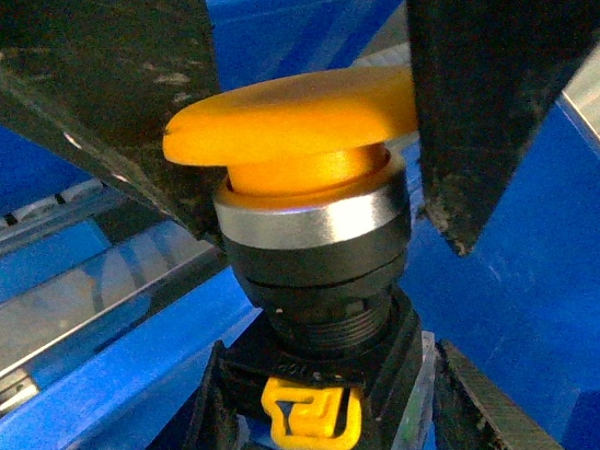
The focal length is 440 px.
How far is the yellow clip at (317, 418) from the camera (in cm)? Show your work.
True size ≈ 1.6 cm
Edge pixels: (265, 412), (361, 424)
Apparent size = sqrt((361 - 265)^2 + (424 - 412)^2) = 97 px
Distance from the camera = focal length * true size / apparent size = 440 * 1.6 / 97 = 7.3 cm
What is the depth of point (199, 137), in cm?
6.0
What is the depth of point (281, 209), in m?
0.061
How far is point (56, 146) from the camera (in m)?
0.061
